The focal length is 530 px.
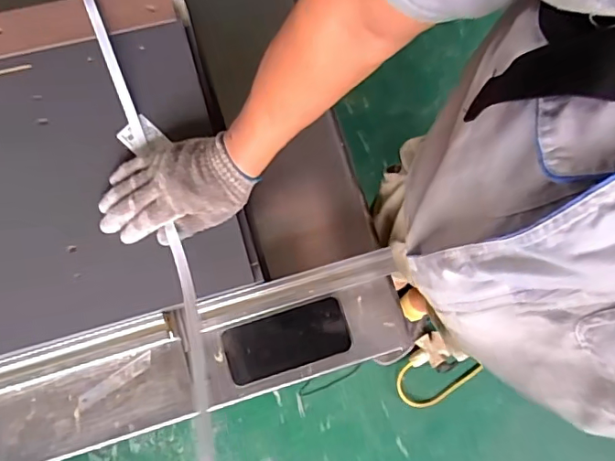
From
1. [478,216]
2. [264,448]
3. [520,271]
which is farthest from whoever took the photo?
[264,448]

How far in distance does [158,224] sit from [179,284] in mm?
73

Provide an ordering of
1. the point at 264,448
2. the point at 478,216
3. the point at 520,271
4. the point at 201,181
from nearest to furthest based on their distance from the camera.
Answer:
the point at 520,271 < the point at 478,216 < the point at 201,181 < the point at 264,448

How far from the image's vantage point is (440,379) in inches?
54.37

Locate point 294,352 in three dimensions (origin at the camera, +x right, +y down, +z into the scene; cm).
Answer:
(-1.7, 15.3, 65.7)

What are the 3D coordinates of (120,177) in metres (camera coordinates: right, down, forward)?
(-0.214, -0.060, 0.602)

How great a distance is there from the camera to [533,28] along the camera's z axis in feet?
0.920

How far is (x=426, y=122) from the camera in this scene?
60.59 inches

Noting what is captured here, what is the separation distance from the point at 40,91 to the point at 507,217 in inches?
22.69

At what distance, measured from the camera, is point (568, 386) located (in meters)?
0.417

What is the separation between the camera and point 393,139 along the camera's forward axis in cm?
155.8

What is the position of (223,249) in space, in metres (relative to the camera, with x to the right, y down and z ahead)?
(-0.109, 0.024, 0.685)

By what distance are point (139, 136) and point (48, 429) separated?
0.367 meters

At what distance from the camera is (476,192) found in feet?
1.179

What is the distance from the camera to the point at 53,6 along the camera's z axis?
2.142 ft

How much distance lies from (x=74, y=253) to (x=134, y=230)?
81mm

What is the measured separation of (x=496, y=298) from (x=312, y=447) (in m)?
1.096

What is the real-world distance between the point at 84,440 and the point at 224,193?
34.3 cm

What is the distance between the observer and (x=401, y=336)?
682mm

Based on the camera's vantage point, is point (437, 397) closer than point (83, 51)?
No

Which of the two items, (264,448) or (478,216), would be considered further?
(264,448)

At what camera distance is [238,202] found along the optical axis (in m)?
0.594

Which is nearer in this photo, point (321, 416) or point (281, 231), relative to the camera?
point (281, 231)
